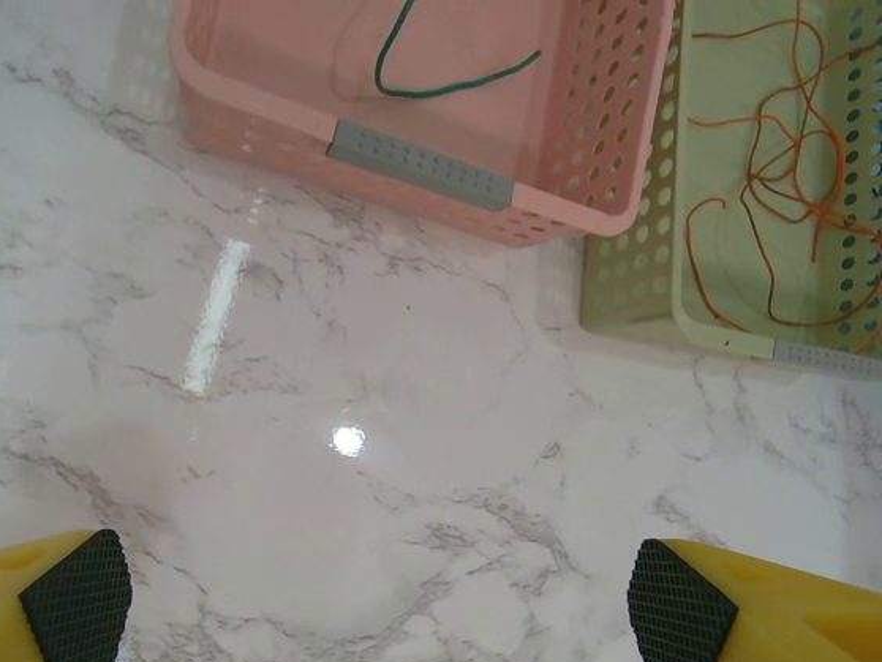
### From the wrist camera view, is the green basket at pixel (629,269) on the gripper's left side? Answer yes or no.
no

### distance from camera to the green basket at pixel (629,269), in centimetres?
32.2

